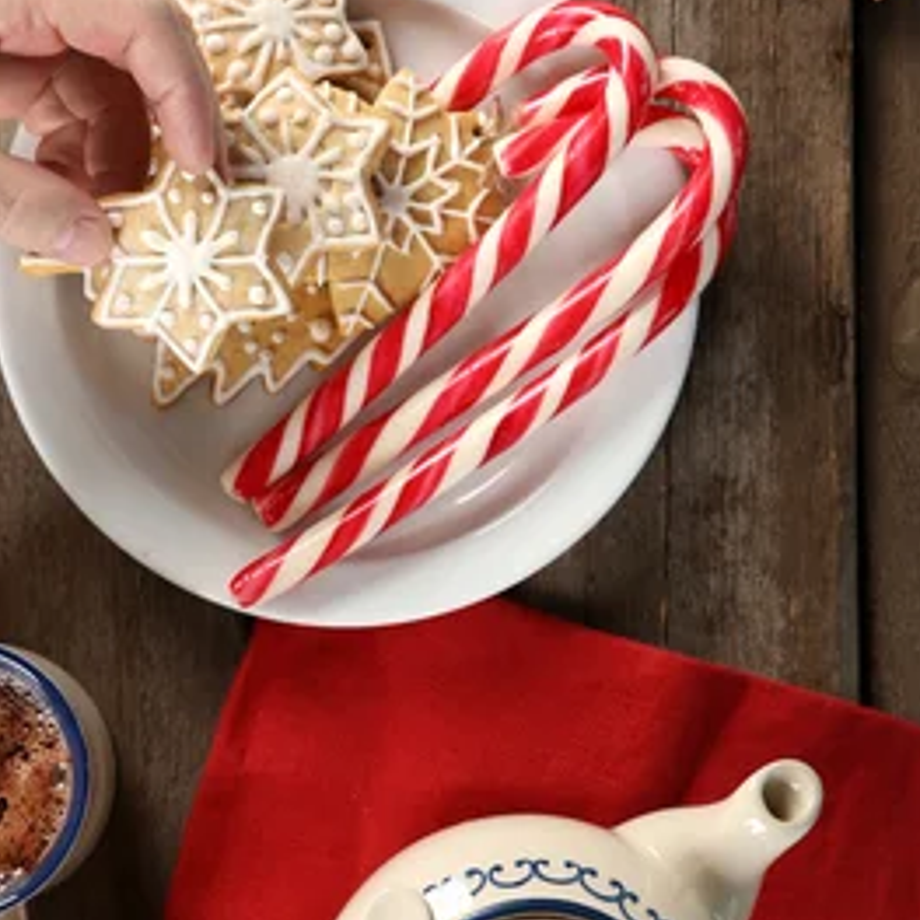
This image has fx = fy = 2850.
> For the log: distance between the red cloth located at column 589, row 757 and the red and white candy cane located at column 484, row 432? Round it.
About 0.12 metres apart.
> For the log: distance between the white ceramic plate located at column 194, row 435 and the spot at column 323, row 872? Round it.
About 0.14 metres apart.
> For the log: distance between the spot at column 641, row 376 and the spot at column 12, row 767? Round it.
About 0.22 metres apart.
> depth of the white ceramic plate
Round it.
0.88 metres or so.
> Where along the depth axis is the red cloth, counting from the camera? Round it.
Maybe 0.90 metres.
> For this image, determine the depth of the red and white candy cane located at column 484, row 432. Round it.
That's 0.84 metres.
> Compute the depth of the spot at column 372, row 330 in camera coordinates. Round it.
Its depth is about 0.87 metres.
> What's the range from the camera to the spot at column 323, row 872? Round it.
About 0.90 metres from the camera.
